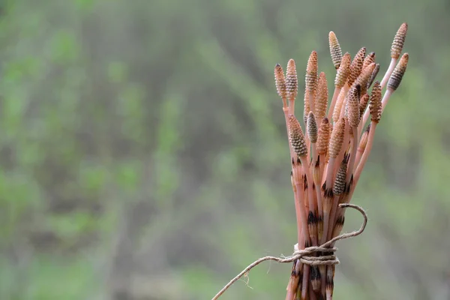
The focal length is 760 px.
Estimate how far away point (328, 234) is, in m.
0.603
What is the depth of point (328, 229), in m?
0.601
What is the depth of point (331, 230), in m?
0.603
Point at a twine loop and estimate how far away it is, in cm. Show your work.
Location: (319, 258)
Opposite edges: (289, 256), (337, 257)
Span in pixels = √((337 - 289)² + (257 - 256)²) = 48 px
Physical span ≈ 3.7 cm
Depth = focal length × physical span / span in pixels = 760 × 3.7 / 48 = 58.6 cm
